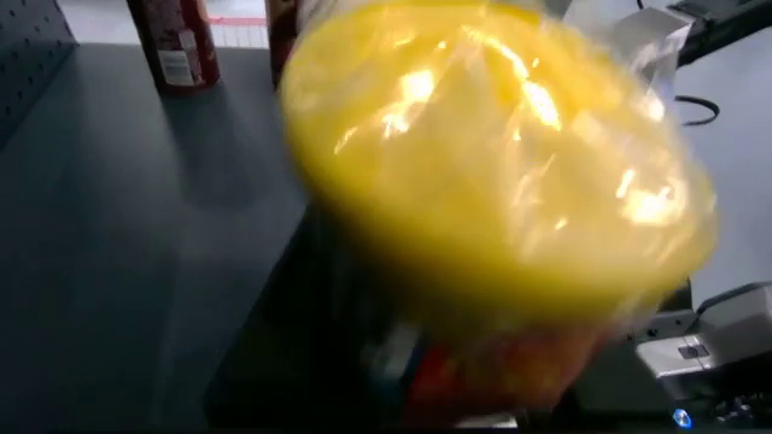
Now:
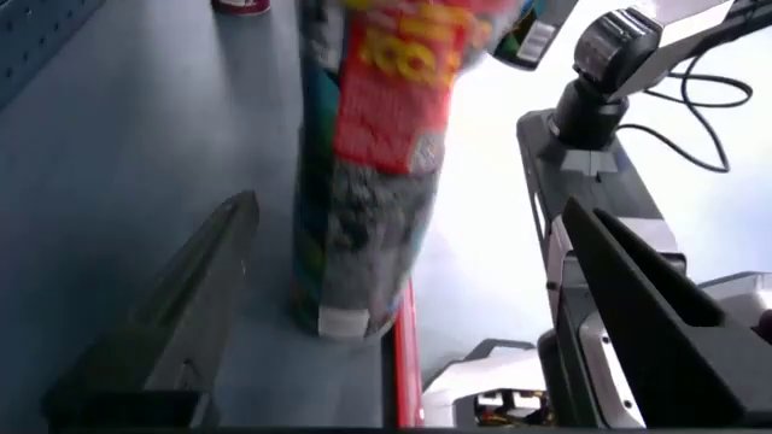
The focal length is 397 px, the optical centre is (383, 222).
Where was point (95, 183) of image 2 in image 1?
[46, 343]
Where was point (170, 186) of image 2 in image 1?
[138, 328]
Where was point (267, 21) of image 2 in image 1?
[221, 99]
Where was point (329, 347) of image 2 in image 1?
out of view
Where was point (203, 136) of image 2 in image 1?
[169, 255]
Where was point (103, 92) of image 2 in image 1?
[45, 218]
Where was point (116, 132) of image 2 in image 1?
[65, 268]
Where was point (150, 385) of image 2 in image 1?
on the gripper
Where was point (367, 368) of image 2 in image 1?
out of view
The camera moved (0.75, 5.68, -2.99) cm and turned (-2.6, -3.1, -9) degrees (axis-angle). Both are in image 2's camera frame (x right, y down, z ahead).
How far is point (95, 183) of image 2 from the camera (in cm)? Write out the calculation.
Match in image 1: (46, 343)
Lens distortion: small
With the camera's turn undone = (46, 343) rotated by (2.6, 3.1, 9) degrees = (72, 269)
Parallax in y = 269 - 183 = 86 px
Pixels from centre = 269 - 222 = 47 px
Depth = (focal length · move down - pixels from centre · move ahead) / parallax = (397 · 5.68 - 47 · (-2.99)) / 86 = (2254.96 - (-140.53)) / 86 = 2395.49 / 86 = 27.9 cm
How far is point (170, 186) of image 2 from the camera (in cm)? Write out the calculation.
Match in image 1: (138, 328)
Lens distortion: small
With the camera's turn undone = (138, 328) rotated by (2.6, 3.1, 9) degrees = (157, 270)
Parallax in y = 270 - 186 = 84 px
Pixels from centre = 270 - 222 = 48 px
Depth = (focal length · move down - pixels from centre · move ahead) / parallax = (397 · 5.68 - 48 · (-2.99)) / 84 = (2254.96 - (-143.52)) / 84 = 2398.48 / 84 = 28.6 cm
